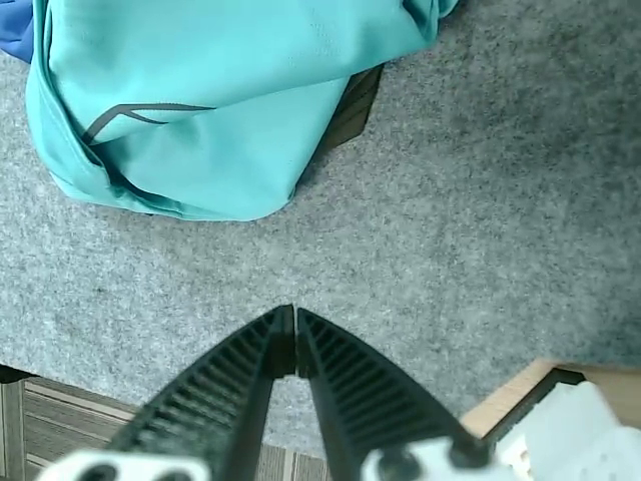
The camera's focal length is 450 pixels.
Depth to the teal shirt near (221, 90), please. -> The teal shirt near (221, 90) sits about 18.8 cm away.
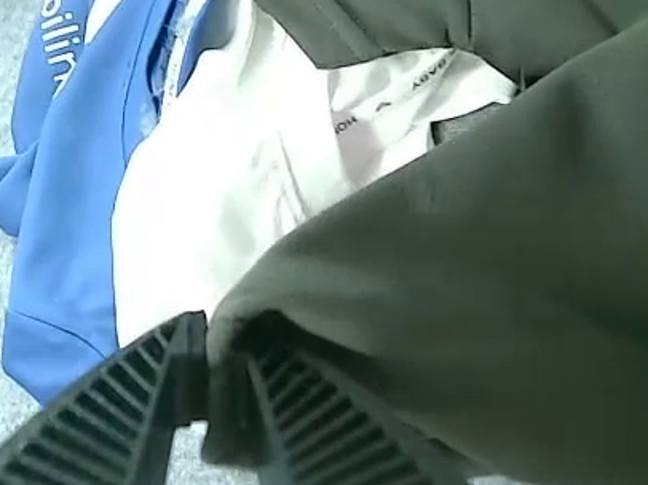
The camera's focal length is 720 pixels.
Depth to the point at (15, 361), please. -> The point at (15, 361) sits about 27.1 cm away.
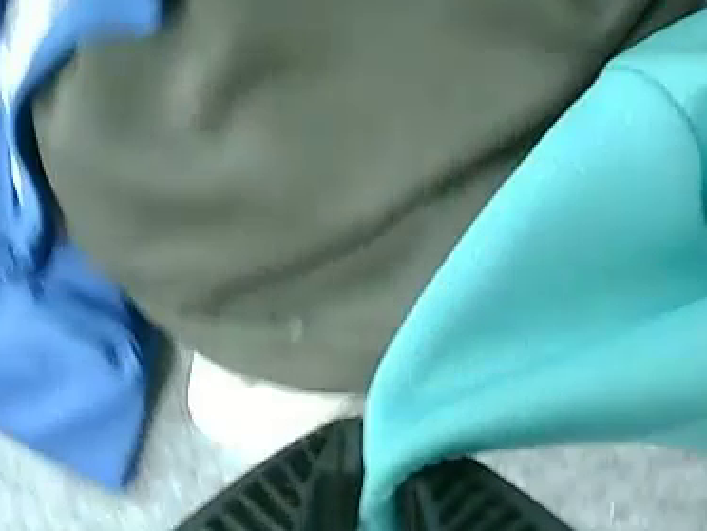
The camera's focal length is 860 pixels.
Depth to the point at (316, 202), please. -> The point at (316, 202) sits about 18.4 cm away.
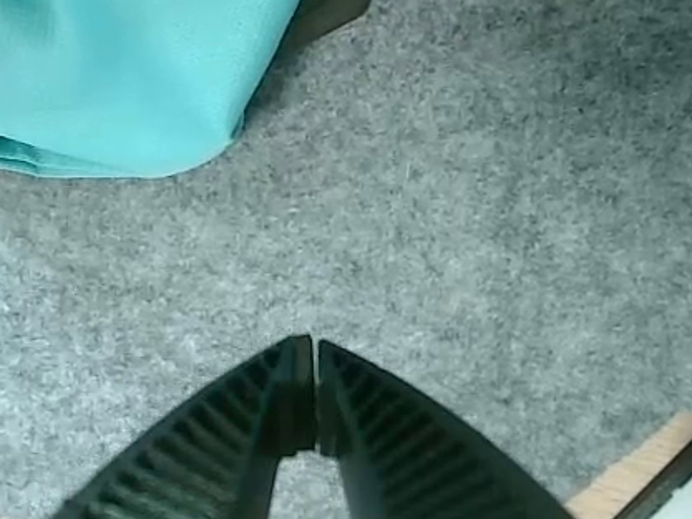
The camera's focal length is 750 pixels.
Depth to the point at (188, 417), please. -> The point at (188, 417) sits about 11.1 cm away.
